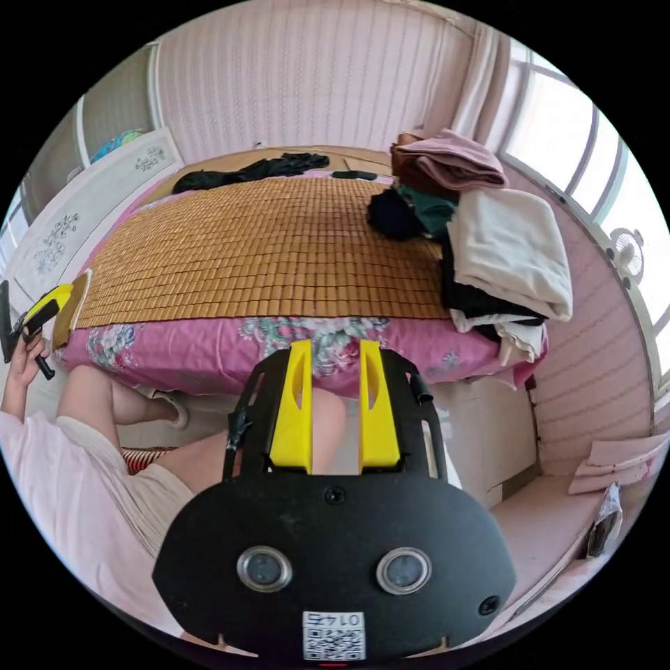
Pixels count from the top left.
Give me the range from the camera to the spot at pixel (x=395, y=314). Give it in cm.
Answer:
roughly 43.1 cm
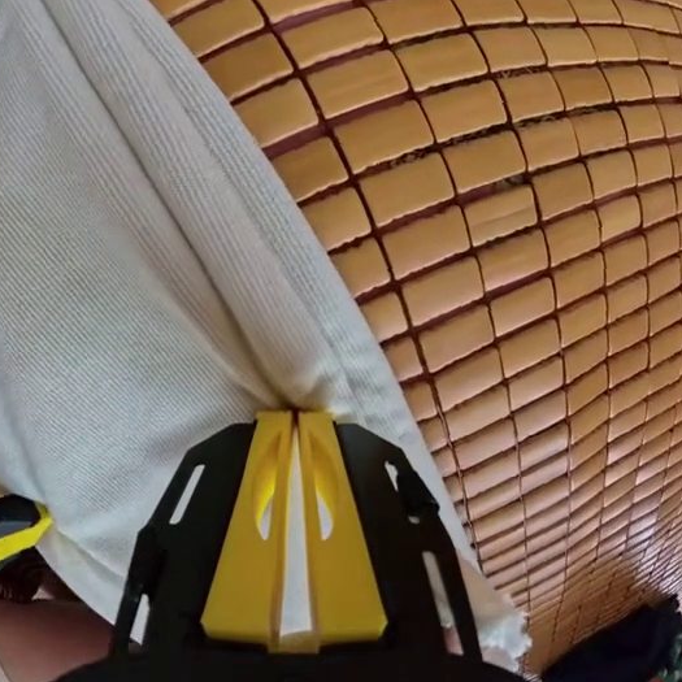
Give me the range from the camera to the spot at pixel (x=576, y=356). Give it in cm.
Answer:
roughly 19.5 cm
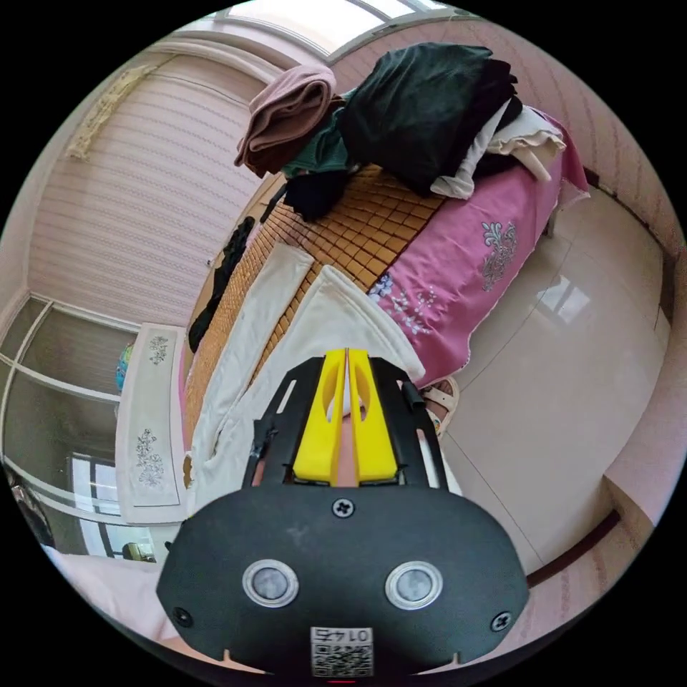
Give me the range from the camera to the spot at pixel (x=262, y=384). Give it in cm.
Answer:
roughly 43.6 cm
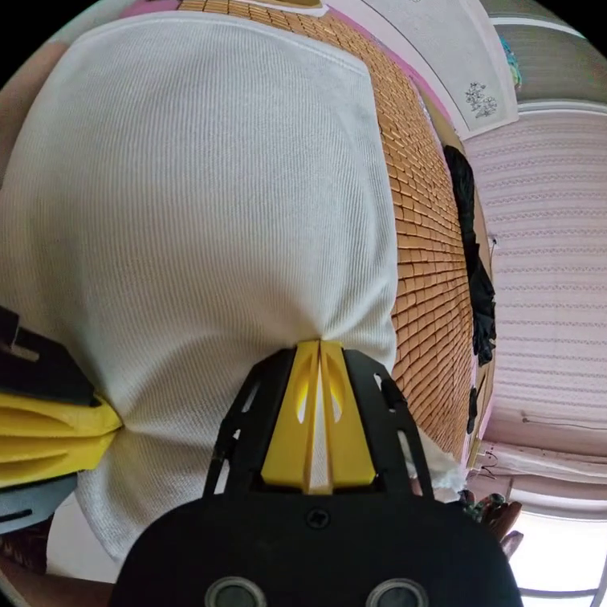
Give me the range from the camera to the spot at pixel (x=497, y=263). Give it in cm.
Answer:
roughly 131.4 cm
